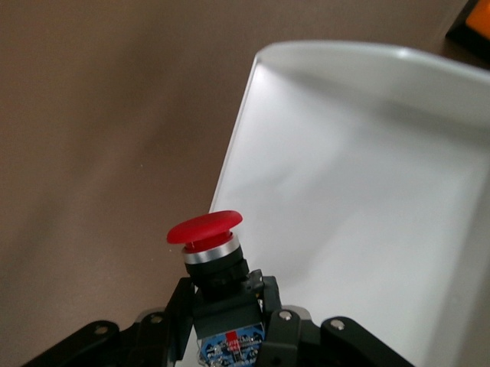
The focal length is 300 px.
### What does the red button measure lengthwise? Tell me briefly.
The longest visible dimension of the red button is 36 mm.

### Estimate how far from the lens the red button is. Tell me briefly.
In camera coordinates, the red button has a depth of 140 mm.

